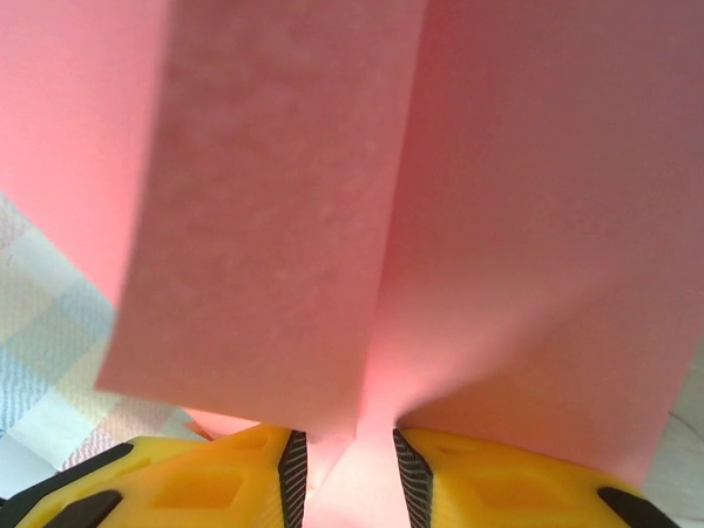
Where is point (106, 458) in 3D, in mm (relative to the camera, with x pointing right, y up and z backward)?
(-69, -55, -128)

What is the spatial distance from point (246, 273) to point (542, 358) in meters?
0.04

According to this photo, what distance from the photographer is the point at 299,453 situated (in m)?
0.09

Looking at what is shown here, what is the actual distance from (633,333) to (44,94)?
0.263 feet

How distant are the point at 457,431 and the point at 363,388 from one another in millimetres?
17

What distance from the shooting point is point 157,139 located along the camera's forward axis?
0.06 meters

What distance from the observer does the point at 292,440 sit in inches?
3.34

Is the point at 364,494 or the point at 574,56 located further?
the point at 364,494

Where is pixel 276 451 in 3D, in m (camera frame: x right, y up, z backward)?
(-0.012, -0.031, -0.075)

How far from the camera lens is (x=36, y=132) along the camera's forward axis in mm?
70

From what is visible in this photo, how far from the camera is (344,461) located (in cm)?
11.3

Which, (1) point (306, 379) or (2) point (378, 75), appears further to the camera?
(1) point (306, 379)

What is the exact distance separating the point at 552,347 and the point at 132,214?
0.07 meters

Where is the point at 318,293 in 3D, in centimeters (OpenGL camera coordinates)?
(-0.5, -0.4, -6.6)

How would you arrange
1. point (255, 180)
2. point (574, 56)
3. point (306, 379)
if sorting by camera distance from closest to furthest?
point (574, 56), point (255, 180), point (306, 379)

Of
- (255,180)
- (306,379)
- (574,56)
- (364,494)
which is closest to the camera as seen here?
(574,56)

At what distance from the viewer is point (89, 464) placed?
12.8 cm

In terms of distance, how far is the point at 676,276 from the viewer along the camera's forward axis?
0.138 feet

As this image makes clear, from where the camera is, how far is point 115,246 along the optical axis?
87 millimetres

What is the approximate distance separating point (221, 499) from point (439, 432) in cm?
3.8

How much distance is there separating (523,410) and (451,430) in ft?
0.06

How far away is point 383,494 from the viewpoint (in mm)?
116
